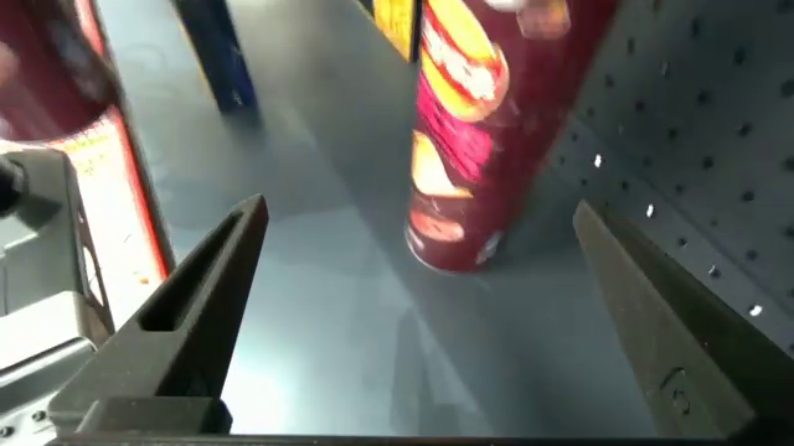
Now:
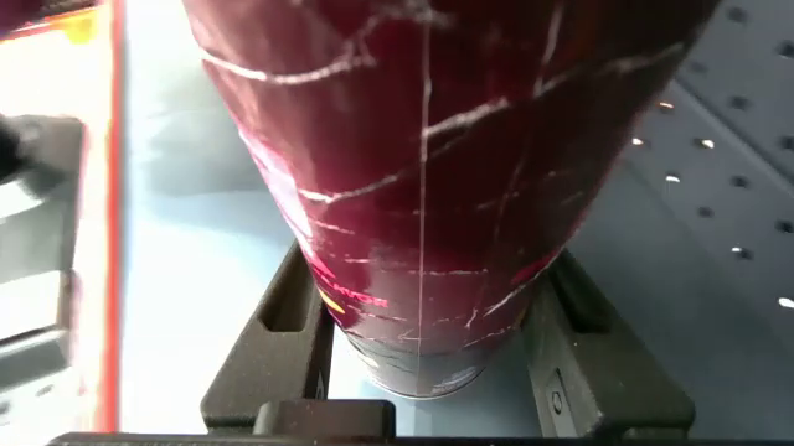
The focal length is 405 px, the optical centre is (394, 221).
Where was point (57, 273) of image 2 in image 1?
[70, 293]
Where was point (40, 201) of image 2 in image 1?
[38, 233]
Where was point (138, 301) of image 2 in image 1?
hidden
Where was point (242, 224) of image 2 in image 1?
hidden
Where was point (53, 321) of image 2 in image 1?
[78, 335]
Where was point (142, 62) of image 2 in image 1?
[142, 103]
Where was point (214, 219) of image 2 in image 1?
hidden
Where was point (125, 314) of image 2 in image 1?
hidden
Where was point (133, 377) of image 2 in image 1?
hidden
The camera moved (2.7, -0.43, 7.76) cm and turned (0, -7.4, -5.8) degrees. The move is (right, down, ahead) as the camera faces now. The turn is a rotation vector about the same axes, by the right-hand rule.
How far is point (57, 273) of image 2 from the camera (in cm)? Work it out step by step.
Match in image 1: (70, 293)
Lens distortion: small
With the camera's turn undone = (70, 293) rotated by (0, 7.4, 5.8) degrees = (143, 259)
Shift in x = 143 - 57 = 86 px
Pixels from centre = 143 - 394 = -251 px
Depth = (focal length × move right - pixels from centre × move ahead) / shift = (405 × 2.7 - (-251) × 7.76) / 86 = (1093.5 - (-1947.76)) / 86 = 3041.26 / 86 = 35.4 cm
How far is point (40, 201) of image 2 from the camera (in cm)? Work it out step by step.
Match in image 1: (38, 233)
Lens distortion: small
With the camera's turn undone = (38, 233) rotated by (0, 7.4, 5.8) degrees = (122, 202)
Shift in x = 122 - 40 = 82 px
Pixels from centre = 122 - 394 = -272 px
Depth = (focal length × move right - pixels from centre × move ahead) / shift = (405 × 2.7 - (-272) × 7.76) / 82 = (1093.5 - (-2110.72)) / 82 = 3204.22 / 82 = 39.1 cm
